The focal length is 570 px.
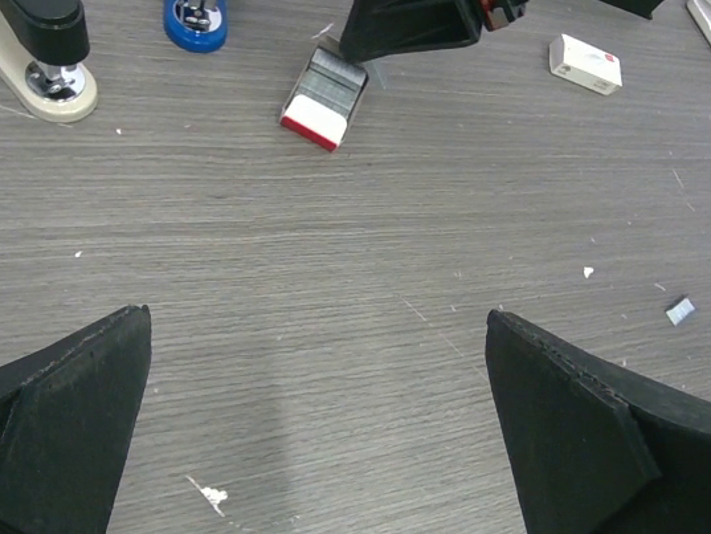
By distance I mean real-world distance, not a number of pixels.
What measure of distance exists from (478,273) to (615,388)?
0.263 m

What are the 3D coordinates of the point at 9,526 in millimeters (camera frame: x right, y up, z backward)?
(-51, -38, -81)

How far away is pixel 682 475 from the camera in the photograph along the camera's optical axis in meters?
0.070

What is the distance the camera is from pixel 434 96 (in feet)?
1.302

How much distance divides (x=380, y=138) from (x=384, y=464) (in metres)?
0.195

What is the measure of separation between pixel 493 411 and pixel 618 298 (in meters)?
0.138

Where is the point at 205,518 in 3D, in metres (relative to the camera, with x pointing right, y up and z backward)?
(-0.064, -0.108, -0.244)

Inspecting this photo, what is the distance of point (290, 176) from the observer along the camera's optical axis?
0.325 meters

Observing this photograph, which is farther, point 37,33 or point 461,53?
point 461,53

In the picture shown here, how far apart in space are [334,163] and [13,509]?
27.9 centimetres

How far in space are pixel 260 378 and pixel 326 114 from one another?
0.154m

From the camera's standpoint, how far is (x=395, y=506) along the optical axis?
0.279 meters

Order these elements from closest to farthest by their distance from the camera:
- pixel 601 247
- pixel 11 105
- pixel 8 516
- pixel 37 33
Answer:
1. pixel 8 516
2. pixel 37 33
3. pixel 11 105
4. pixel 601 247

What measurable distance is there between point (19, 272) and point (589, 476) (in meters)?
0.245

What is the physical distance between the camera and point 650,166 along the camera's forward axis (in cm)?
46.6

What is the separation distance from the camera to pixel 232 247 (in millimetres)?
295

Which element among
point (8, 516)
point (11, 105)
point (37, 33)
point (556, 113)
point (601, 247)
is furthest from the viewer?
point (556, 113)

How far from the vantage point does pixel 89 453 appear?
0.108 metres

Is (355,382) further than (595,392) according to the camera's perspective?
Yes

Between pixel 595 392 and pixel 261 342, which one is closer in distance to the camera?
pixel 595 392

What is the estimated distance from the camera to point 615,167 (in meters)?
0.447

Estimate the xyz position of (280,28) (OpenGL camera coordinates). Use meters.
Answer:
(-0.049, 0.154, -0.363)

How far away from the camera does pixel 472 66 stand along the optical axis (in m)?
0.424
